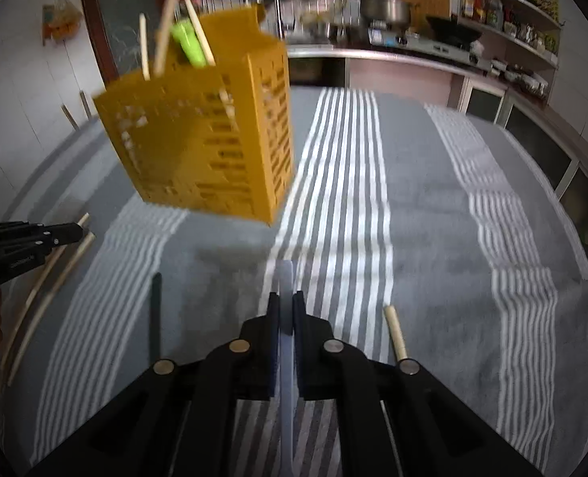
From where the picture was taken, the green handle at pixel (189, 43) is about 5.4 inches away.
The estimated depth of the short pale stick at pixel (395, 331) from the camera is 5.5 inches.
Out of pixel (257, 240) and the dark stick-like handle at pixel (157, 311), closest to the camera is the dark stick-like handle at pixel (157, 311).
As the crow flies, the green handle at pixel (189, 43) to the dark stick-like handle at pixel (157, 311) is 8.4 inches.
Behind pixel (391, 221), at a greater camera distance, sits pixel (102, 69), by 30.0 inches.
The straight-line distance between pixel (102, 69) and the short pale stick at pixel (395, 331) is 77.1 inches.
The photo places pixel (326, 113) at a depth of 12.6 inches.
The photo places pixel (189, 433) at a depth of 1.5 inches.
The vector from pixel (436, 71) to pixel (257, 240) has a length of 45.5 inches.
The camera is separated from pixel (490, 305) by 5.5 inches.
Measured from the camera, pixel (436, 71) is 30.4 inches away.
